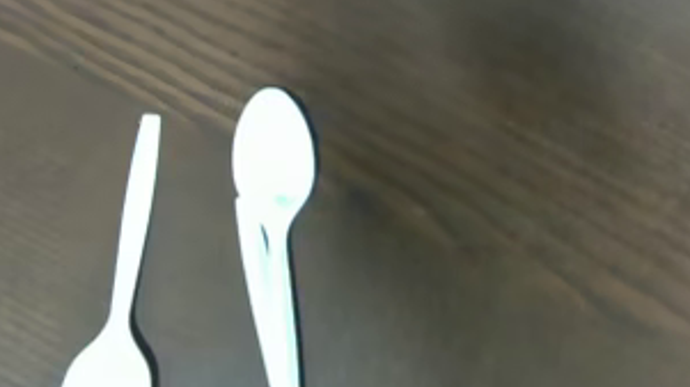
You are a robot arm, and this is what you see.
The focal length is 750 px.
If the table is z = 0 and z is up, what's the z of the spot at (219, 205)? 0.0 cm
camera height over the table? 34.2 cm
